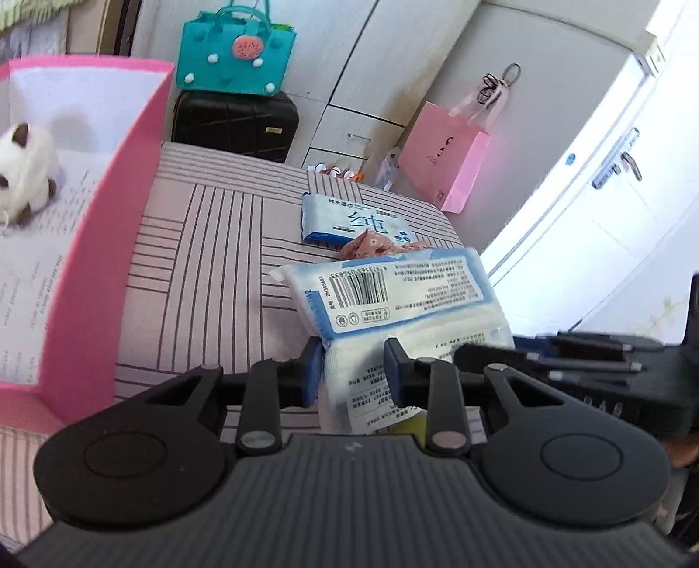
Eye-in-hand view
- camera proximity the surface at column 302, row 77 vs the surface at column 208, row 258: the surface at column 208, row 258
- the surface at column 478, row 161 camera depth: 32 in
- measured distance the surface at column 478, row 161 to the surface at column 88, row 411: 37 in
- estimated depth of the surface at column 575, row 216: 30 in
